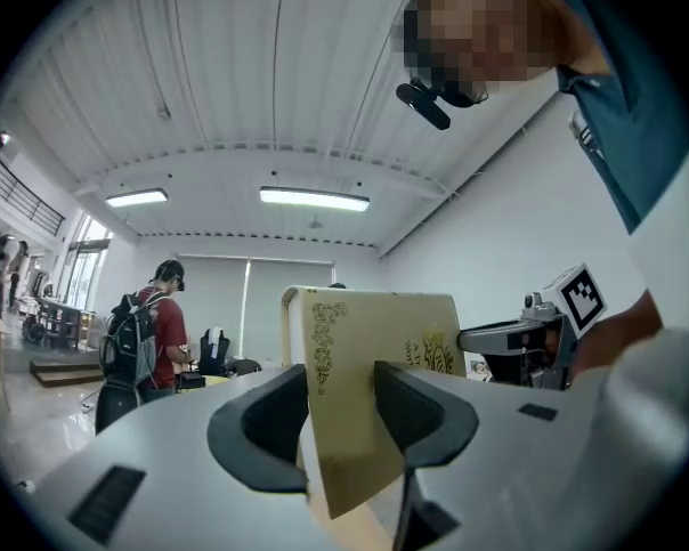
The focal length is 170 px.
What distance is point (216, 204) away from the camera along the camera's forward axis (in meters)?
2.059

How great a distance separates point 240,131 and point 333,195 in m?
1.111

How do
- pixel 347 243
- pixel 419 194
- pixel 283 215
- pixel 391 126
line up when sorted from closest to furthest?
1. pixel 391 126
2. pixel 419 194
3. pixel 283 215
4. pixel 347 243

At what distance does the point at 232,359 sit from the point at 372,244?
11.241 ft

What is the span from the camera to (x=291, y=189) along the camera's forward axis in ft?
5.169

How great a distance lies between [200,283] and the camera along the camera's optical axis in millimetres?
2754

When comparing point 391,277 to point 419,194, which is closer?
point 419,194

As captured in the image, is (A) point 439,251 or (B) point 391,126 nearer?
(B) point 391,126

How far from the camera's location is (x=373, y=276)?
3503 mm

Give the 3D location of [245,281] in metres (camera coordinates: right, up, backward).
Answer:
(-1.888, -0.106, -3.026)

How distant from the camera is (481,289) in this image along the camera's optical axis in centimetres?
146.9

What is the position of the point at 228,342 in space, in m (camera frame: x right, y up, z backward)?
(-1.914, -1.116, -2.419)

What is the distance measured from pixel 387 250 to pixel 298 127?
2.423m

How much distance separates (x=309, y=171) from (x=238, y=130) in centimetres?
79.4

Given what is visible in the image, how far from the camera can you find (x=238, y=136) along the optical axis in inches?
47.90

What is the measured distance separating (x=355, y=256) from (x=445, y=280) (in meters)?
1.916

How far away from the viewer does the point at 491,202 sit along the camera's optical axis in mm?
1307

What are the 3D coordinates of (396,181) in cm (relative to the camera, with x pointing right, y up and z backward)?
(54.3, 97.6, -164.1)

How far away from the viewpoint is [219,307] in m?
2.762

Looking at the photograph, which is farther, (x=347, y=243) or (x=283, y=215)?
(x=347, y=243)

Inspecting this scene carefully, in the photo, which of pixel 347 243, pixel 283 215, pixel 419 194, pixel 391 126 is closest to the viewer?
pixel 391 126

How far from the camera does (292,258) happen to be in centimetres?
320.5

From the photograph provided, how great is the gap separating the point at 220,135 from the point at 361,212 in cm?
198.3
